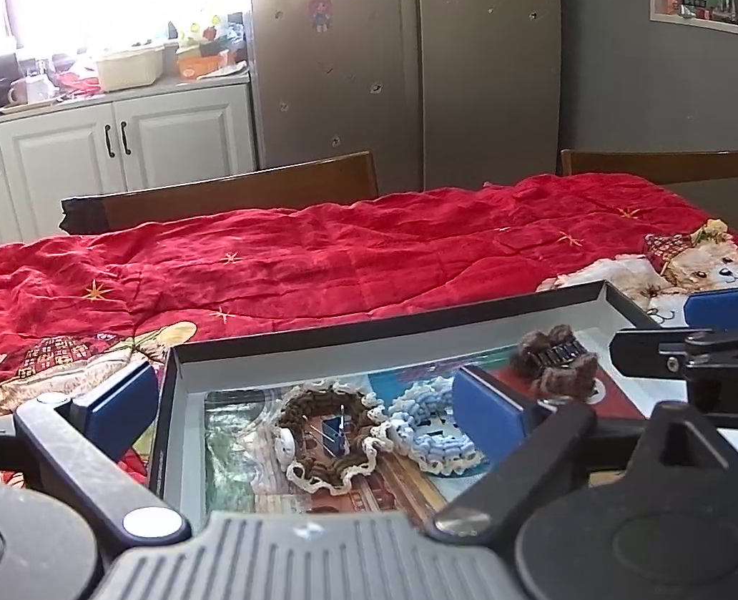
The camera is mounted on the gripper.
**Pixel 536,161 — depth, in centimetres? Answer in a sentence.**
Pixel 536,161 appears at a camera distance of 156.3 cm.

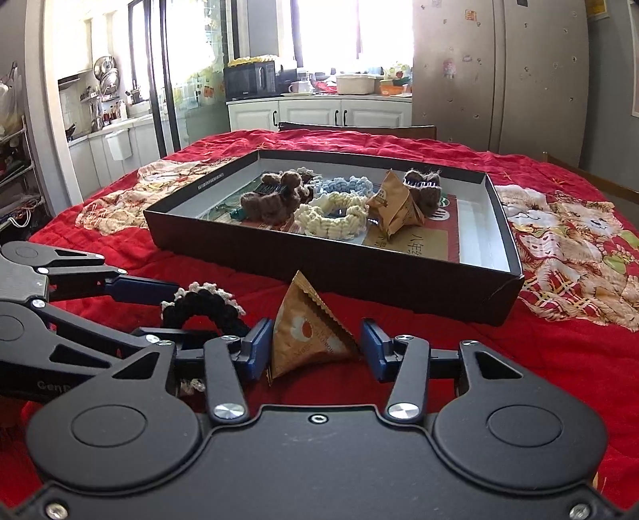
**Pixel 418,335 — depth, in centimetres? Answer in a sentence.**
Pixel 418,335 appears at a camera distance of 16.9 cm.

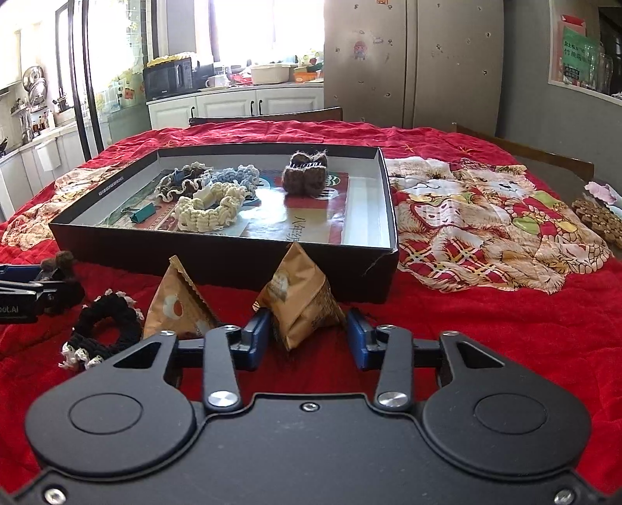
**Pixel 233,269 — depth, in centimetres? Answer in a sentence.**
Pixel 233,269 appears at a camera distance of 18.1 cm.

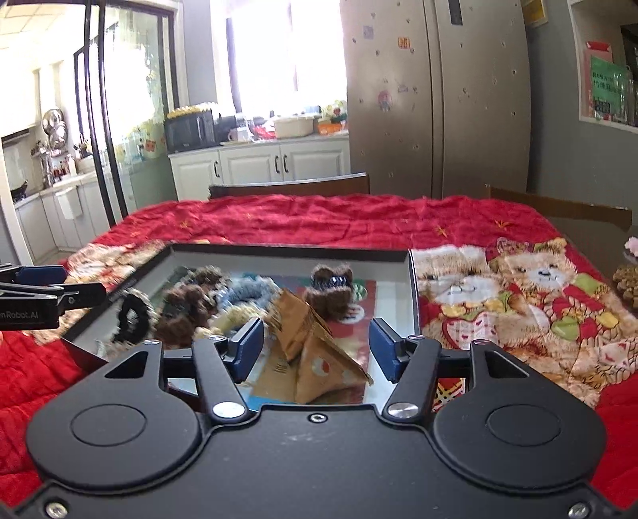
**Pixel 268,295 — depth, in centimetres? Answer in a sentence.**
Pixel 268,295 appears at a camera distance of 28.7 cm.

